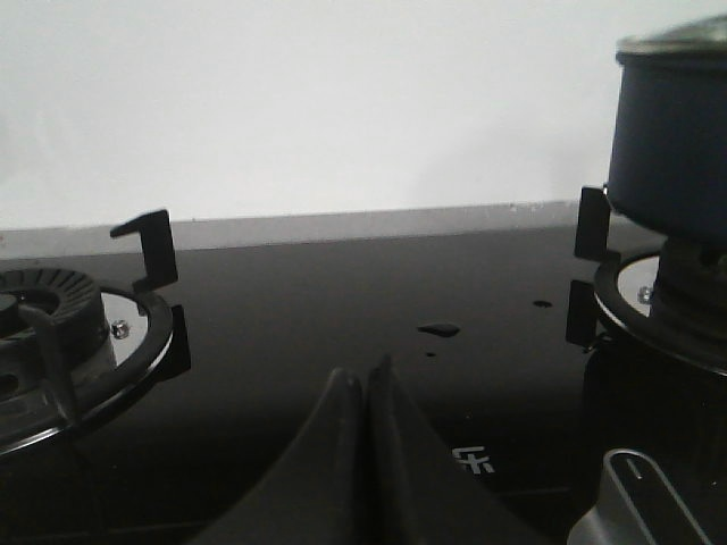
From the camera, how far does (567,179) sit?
559 mm

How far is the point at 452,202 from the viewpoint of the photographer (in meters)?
0.561

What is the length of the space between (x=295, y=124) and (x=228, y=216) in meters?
0.112

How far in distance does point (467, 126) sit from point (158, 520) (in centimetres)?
42.7

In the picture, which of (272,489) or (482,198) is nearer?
(272,489)

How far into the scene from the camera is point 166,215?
362 mm

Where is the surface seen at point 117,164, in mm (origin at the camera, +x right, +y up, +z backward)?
(-226, 79, -518)

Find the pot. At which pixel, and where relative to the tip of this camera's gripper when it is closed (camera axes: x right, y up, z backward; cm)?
(670, 136), offset (14.8, 8.7, -15.5)

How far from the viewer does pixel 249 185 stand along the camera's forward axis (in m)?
0.537

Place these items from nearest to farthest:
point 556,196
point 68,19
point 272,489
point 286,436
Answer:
1. point 272,489
2. point 286,436
3. point 68,19
4. point 556,196

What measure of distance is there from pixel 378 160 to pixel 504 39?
0.514 ft

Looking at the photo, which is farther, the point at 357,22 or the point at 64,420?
the point at 357,22

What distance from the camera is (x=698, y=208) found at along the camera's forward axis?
26.6cm

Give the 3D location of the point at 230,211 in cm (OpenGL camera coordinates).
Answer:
(-13.1, 3.7, -54.5)

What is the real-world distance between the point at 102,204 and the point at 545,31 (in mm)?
439

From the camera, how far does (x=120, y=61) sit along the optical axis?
0.485 meters

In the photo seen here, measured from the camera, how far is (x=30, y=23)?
467 mm

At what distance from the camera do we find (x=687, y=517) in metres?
0.155
